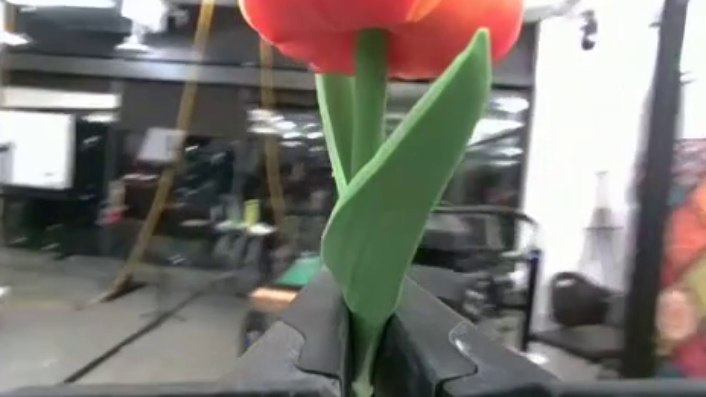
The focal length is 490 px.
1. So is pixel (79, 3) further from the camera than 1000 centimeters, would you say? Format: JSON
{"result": false}
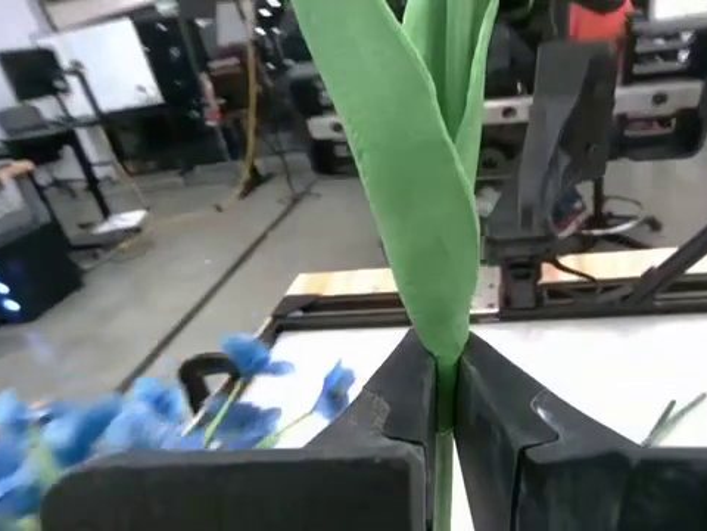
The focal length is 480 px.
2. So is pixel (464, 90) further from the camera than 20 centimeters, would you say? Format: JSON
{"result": false}
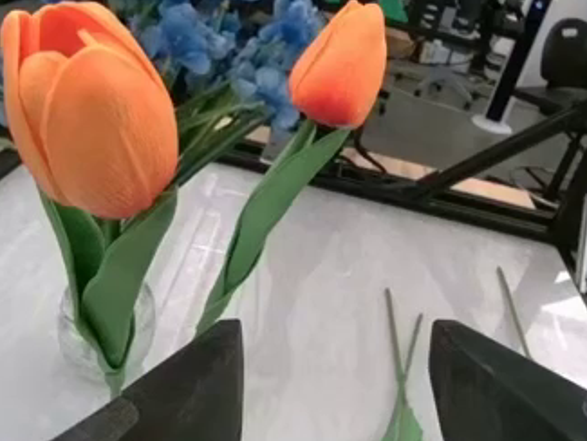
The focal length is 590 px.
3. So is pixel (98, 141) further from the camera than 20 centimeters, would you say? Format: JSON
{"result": false}
